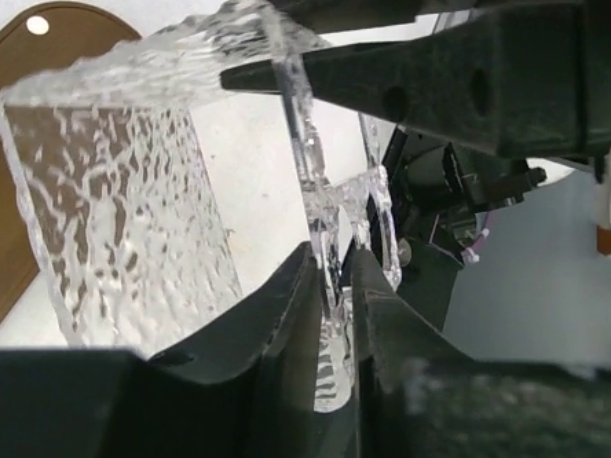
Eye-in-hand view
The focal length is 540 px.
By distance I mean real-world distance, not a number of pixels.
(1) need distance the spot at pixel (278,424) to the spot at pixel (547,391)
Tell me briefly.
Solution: Best guess: 42 mm.
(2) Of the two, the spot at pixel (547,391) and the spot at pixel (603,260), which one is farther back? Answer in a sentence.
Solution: The spot at pixel (603,260) is further.
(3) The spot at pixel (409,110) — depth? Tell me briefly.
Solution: Maybe 108 mm.
